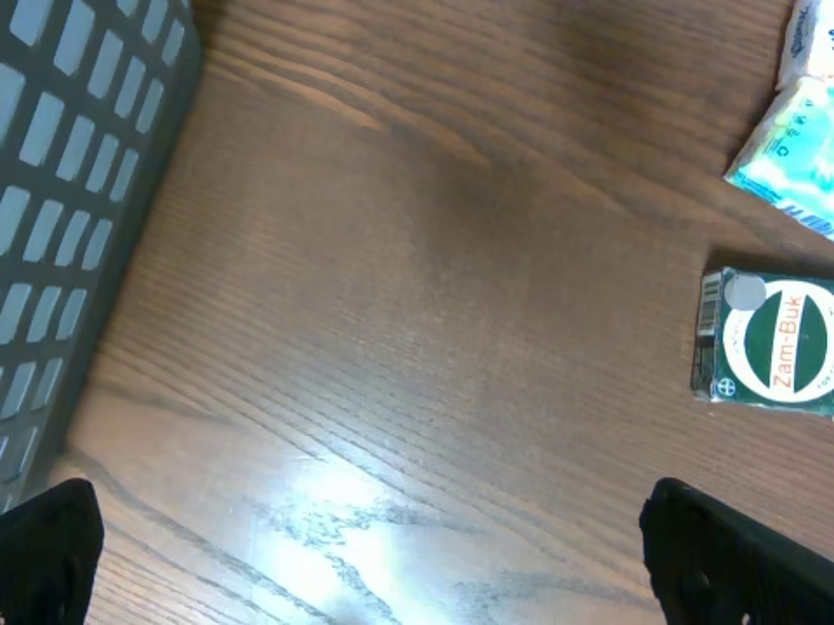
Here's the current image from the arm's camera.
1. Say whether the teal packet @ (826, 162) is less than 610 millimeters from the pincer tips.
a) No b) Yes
b) Yes
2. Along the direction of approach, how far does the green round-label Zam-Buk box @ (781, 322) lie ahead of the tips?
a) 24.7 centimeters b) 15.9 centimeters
b) 15.9 centimeters
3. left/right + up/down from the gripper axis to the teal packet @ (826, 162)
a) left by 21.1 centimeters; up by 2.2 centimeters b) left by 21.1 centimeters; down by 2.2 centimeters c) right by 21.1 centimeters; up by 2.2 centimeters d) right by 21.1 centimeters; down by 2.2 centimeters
c) right by 21.1 centimeters; up by 2.2 centimeters
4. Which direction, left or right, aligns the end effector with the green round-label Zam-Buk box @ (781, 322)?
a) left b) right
b) right
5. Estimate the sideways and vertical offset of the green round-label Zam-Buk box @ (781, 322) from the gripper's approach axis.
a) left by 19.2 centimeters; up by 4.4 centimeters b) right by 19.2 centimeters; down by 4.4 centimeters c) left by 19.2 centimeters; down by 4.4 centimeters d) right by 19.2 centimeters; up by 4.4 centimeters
b) right by 19.2 centimeters; down by 4.4 centimeters
